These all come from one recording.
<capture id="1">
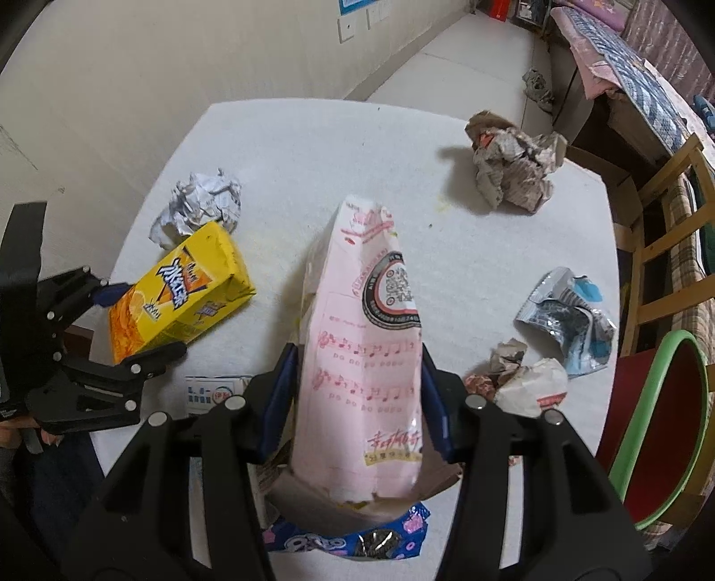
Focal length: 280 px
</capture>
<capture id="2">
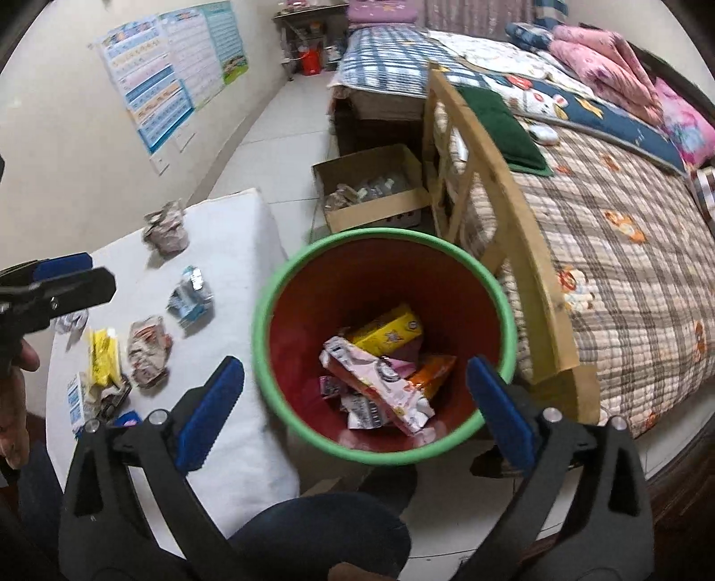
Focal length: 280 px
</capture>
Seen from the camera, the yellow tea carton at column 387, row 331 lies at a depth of 37.0 cm.
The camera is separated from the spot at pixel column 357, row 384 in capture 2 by 33.7 cm.
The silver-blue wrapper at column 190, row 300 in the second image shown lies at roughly 28.0 cm from the camera.
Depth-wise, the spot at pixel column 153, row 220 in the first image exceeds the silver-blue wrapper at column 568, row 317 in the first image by 9.1 cm.
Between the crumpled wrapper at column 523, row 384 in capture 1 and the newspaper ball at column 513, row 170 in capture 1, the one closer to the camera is the crumpled wrapper.
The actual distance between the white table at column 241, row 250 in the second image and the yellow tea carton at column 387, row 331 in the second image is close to 22.5 cm.
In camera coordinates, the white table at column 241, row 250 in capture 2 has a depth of 34.6 cm.
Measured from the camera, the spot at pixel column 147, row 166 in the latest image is 75.5 cm away.
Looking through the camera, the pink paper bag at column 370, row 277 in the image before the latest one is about 11.6 cm away.
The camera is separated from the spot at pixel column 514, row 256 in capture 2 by 24.2 cm.
